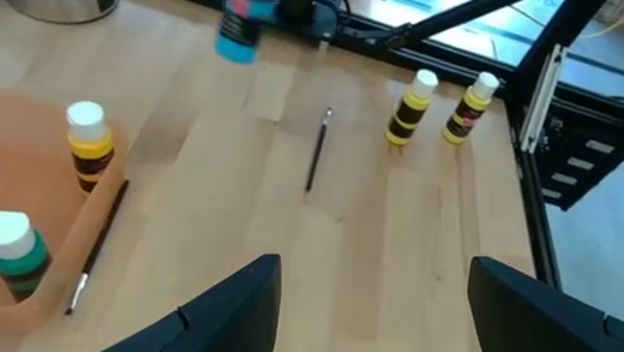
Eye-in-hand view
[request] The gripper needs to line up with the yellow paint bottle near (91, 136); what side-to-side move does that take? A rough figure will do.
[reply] 0.20 metres to the left.
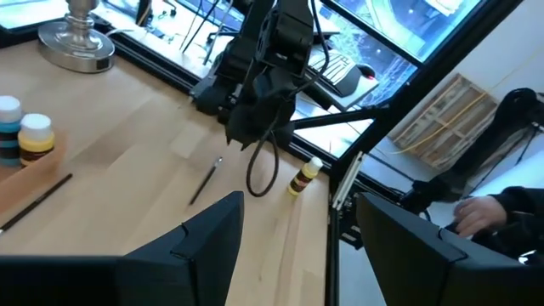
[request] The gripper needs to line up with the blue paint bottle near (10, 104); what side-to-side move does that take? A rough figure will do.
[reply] 0.32 metres to the left.
